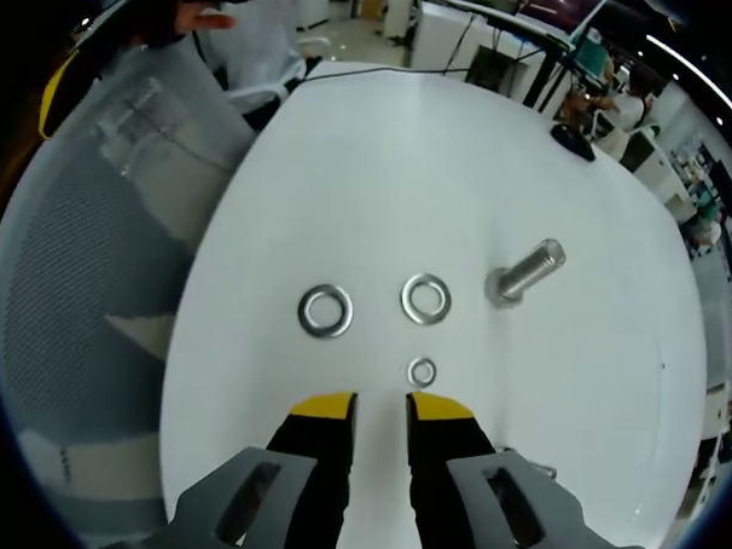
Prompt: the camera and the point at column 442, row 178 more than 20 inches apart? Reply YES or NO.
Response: NO

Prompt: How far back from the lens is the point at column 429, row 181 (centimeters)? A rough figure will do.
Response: Roughly 21 centimeters from the viewpoint.

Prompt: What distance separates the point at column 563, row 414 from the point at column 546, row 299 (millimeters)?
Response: They're about 100 millimeters apart.

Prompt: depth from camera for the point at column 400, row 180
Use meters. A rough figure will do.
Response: I'd say 0.21 meters.

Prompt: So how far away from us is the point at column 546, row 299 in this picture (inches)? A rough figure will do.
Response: Roughly 7 inches from the viewpoint.

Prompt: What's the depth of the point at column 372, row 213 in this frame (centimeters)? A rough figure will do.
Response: Roughly 20 centimeters.

